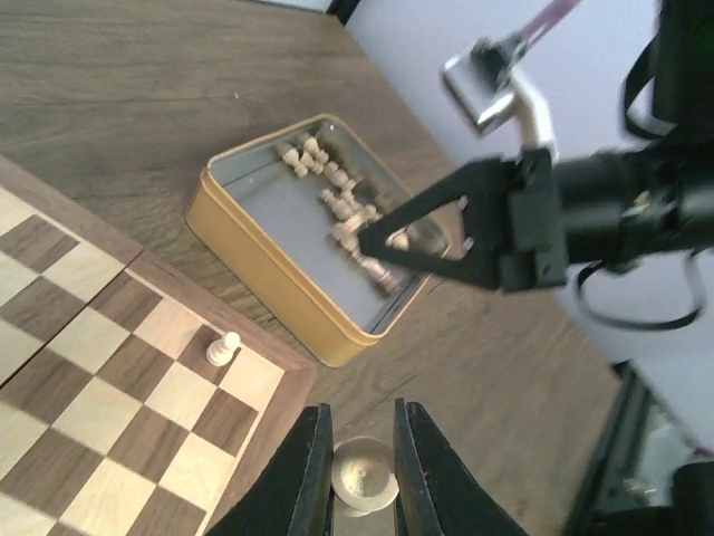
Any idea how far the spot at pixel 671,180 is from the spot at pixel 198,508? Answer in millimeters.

I get 286 millimeters.

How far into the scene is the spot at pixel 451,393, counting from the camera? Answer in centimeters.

That's 40.9 centimeters.

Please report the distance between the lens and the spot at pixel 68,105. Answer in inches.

Close to 13.4 inches.

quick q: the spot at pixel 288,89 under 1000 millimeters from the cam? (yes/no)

Yes

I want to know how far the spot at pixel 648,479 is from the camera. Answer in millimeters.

Somewhere near 507 millimeters.

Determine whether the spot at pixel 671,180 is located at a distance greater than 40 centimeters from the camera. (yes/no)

No

